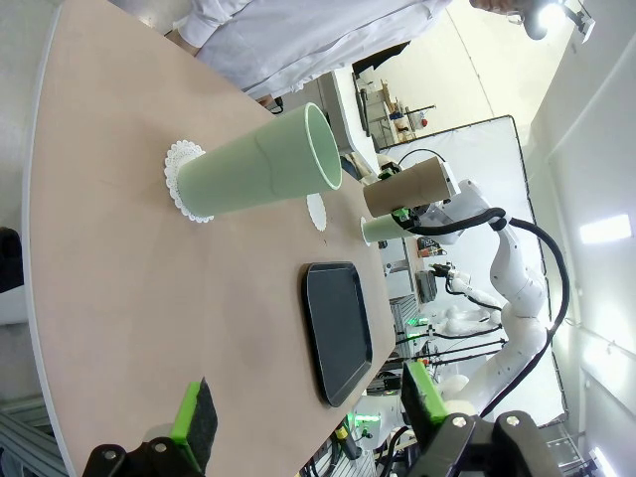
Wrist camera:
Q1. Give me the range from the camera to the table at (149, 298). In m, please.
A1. 0.30 metres.

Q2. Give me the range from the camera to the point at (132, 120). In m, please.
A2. 0.31 metres.

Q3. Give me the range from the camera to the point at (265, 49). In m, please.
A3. 0.69 metres.

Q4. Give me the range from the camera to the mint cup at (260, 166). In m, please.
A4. 0.32 metres.

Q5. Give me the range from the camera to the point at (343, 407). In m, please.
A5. 0.66 metres.

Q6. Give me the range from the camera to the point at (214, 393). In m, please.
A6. 0.34 metres.

